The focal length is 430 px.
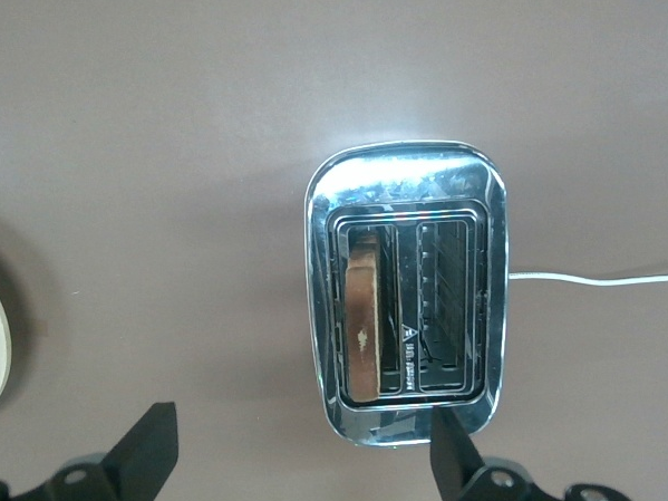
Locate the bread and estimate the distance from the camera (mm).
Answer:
[365,325], 288 mm

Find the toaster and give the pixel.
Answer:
(407,190)

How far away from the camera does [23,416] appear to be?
571 millimetres

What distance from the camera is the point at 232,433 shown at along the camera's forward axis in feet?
1.868

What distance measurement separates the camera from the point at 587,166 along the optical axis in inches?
19.13

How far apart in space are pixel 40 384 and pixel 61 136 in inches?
12.67

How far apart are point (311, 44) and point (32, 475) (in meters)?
0.675

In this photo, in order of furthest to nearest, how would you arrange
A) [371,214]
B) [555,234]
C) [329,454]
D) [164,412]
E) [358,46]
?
[329,454]
[555,234]
[358,46]
[371,214]
[164,412]

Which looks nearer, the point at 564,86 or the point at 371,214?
the point at 371,214

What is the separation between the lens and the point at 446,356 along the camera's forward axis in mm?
400

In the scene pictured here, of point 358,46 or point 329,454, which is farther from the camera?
point 329,454

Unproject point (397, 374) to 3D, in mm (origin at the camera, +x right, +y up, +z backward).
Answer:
(52, -102, -354)

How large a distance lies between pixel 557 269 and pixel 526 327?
80 mm

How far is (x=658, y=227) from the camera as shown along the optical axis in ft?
1.636

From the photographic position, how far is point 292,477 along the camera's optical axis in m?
0.582

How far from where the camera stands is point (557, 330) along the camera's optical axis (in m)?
0.529

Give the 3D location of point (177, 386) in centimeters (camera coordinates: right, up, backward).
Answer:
(-20.3, -17.7, -55.6)

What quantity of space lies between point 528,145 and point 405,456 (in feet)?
1.389

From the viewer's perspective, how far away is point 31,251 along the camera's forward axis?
0.522 metres
